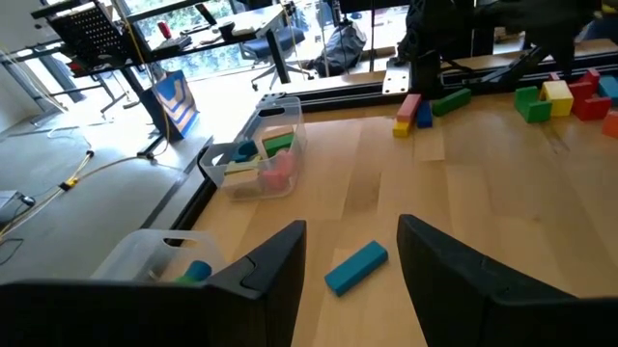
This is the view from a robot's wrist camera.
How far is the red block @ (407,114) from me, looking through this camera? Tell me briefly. Somewhere near 541 mm.
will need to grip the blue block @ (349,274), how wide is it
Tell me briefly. Just about 25 mm.
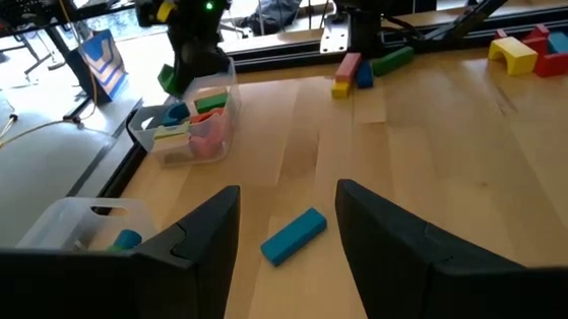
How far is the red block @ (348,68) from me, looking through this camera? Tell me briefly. Somewhere near 553 mm.
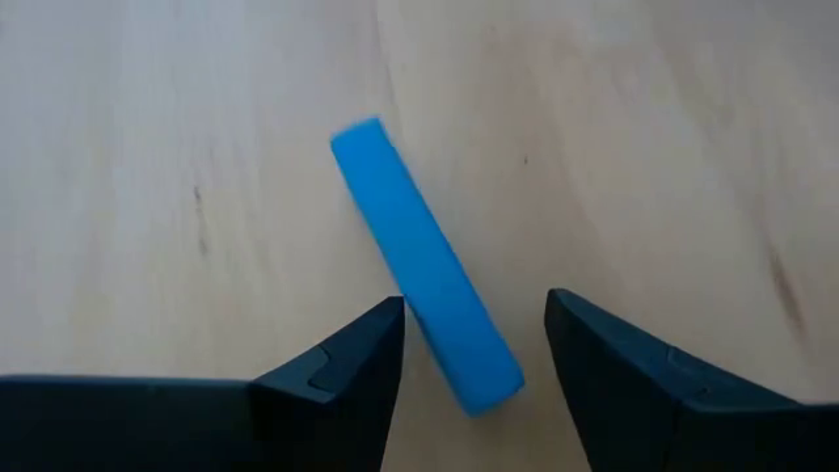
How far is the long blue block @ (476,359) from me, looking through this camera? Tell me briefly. Somewhere near 93 mm.
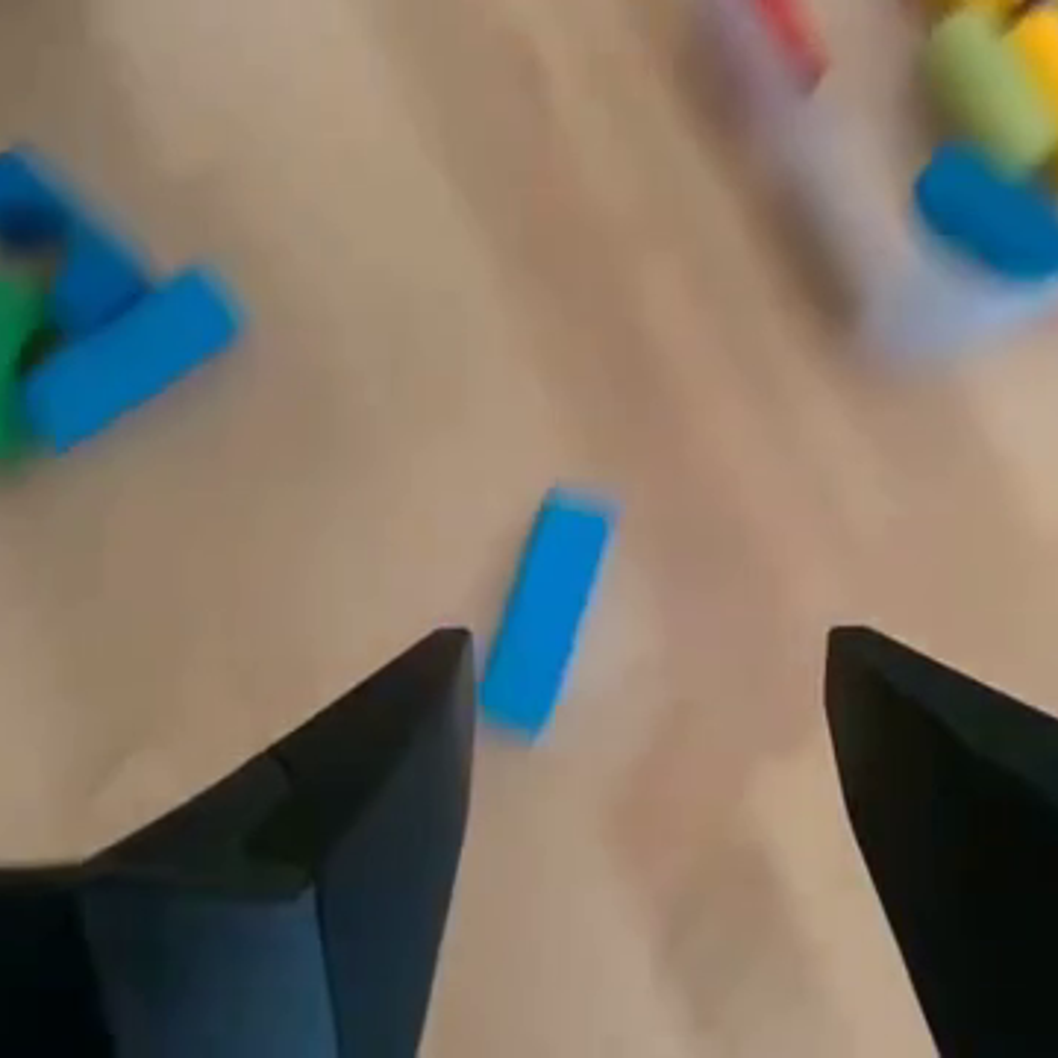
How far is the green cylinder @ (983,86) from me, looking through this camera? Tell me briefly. Somewhere near 329 mm.
